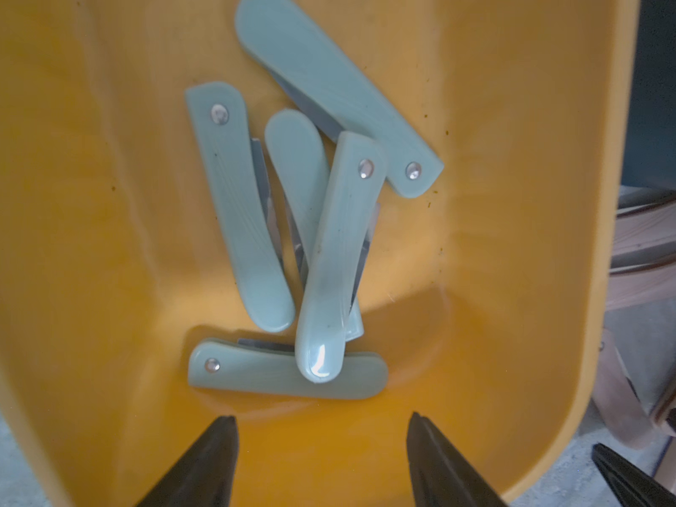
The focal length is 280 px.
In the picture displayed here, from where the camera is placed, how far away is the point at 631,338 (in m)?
0.176

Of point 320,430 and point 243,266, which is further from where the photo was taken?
point 320,430

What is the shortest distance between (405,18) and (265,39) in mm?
54

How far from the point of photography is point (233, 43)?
0.107m

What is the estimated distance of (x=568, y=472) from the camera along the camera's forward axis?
19.4cm

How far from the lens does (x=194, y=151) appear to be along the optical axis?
4.45 inches

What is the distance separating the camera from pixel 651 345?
0.180 metres

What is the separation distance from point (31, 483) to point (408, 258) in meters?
0.211

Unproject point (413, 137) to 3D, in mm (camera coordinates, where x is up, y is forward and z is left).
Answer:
(44, 120, -30)

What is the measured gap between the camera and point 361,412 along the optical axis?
5.77 inches

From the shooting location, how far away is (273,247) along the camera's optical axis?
0.120 metres

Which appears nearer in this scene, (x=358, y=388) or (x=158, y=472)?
(x=158, y=472)

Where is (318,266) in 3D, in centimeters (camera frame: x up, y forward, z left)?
(-0.5, 11.7, 0.8)

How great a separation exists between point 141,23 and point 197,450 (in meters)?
0.134

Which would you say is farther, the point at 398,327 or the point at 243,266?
the point at 398,327

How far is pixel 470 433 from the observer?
0.120 meters

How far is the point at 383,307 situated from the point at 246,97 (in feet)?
0.341
